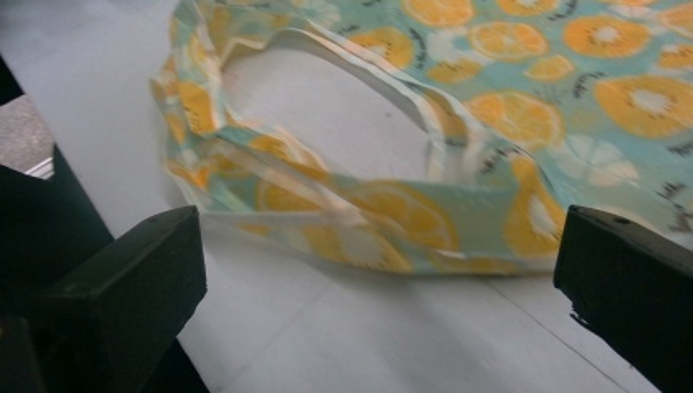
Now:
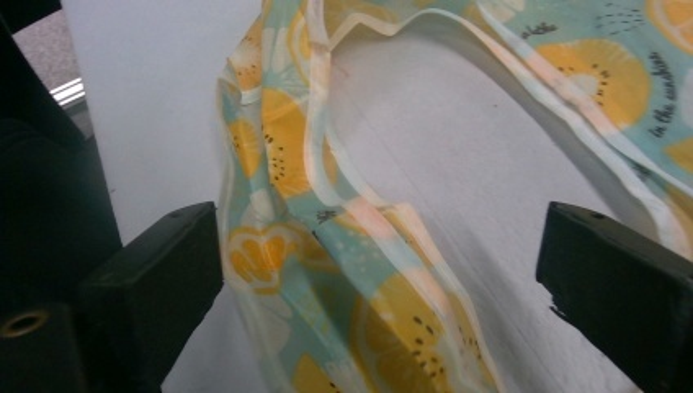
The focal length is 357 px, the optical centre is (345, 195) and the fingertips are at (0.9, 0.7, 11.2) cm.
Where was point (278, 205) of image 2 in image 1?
[200, 151]
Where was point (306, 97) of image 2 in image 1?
[207, 83]
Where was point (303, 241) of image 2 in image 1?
[217, 160]
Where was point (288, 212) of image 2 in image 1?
[206, 150]
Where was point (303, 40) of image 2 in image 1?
[199, 51]
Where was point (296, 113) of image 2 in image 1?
[202, 93]
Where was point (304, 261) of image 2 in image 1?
[221, 172]
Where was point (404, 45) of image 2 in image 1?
[271, 54]
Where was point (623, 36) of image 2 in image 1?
[394, 23]
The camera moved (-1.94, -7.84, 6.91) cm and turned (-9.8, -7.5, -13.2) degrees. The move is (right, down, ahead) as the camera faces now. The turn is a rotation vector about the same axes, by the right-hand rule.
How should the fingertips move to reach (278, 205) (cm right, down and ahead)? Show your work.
Match in image 1: (200, 151)
Lens distortion: small
Corrected for the turn = (200, 151) rotated by (9.8, 7.5, 13.2) degrees = (267, 63)
Shift in y = 63 - 205 = -142 px
Pixels from centre = 63 - 195 = -132 px
Depth = (focal length · move down - pixels from centre · move ahead) / shift = (357 · (-7.84) - (-132) · 6.91) / (-142) = (-2798.88 - (-912.12)) / (-142) = -1886.76 / (-142) = 13.3 cm
Right of the camera = (x - centre x) · depth / focal length = (278 - 345) · 13.3 / 357 = -2.5 cm
Down from the camera = (y - centre y) · depth / focal length = (205 - 195) · 13.3 / 357 = 0.4 cm
Offset = (right, down, depth) - fingertips = (-2.5, 0.4, 13.3) - (0.9, 0.7, 11.2) = (-3.4, -0.3, 2.1) cm
Is that point where the fingertips would close? no
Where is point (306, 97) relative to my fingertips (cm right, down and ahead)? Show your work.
Match in image 1: (207, 83)
Lens distortion: small
Corrected for the turn = (207, 83) rotated by (9.8, 7.5, 13.2) degrees = (287, -8)
Shift in y = -8 - 97 = -105 px
Pixels from centre = -8 - 195 = -203 px
Depth = (focal length · move down - pixels from centre · move ahead) / shift = (357 · (-7.84) - (-203) · 6.91) / (-105) = (-2798.88 - (-1402.73)) / (-105) = -1396.15 / (-105) = 13.3 cm
Right of the camera = (x - centre x) · depth / focal length = (306 - 345) · 13.3 / 357 = -1.5 cm
Down from the camera = (y - centre y) · depth / focal length = (97 - 195) · 13.3 / 357 = -3.7 cm
Offset = (right, down, depth) - fingertips = (-1.5, -3.7, 13.3) - (0.9, 0.7, 11.2) = (-2.4, -4.4, 2.1) cm
Is that point where the fingertips would close? no
